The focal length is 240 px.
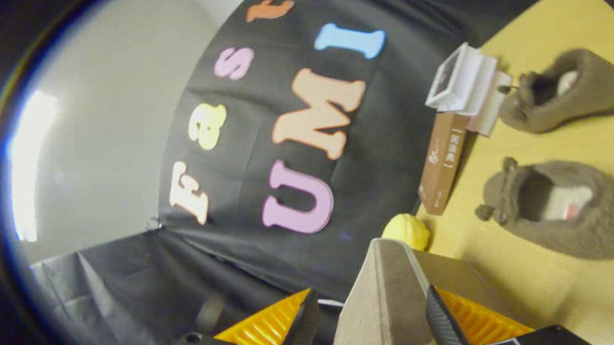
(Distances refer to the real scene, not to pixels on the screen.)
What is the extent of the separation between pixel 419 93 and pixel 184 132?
1.139 metres

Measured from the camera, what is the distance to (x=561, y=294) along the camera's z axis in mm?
102

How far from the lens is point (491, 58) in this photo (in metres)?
0.359

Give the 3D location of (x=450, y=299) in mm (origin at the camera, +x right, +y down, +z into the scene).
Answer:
(74, 80, 96)

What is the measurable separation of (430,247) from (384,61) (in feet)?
2.728

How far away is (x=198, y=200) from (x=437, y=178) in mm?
1113

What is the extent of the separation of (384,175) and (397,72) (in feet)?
1.618

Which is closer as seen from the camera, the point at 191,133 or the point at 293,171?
the point at 293,171

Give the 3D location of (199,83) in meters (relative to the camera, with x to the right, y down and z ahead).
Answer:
(-0.606, -0.545, 1.107)

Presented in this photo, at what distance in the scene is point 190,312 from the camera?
74.1 centimetres

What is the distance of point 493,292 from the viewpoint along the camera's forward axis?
0.210m

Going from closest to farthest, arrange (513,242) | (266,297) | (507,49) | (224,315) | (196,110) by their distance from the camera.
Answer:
(513,242) → (507,49) → (224,315) → (266,297) → (196,110)

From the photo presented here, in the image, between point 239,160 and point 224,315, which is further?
point 239,160

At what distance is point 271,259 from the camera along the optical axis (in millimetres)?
1079

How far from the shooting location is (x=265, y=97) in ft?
3.320

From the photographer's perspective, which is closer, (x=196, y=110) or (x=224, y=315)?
(x=224, y=315)

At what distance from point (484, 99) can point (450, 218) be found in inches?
13.07

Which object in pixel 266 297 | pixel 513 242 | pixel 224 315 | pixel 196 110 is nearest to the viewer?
pixel 513 242

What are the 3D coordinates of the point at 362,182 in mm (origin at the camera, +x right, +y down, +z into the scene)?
(222, 43, 945)

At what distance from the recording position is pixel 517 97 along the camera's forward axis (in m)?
0.228

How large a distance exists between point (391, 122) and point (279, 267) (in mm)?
893

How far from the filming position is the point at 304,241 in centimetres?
104.3

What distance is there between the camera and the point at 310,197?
1008 mm
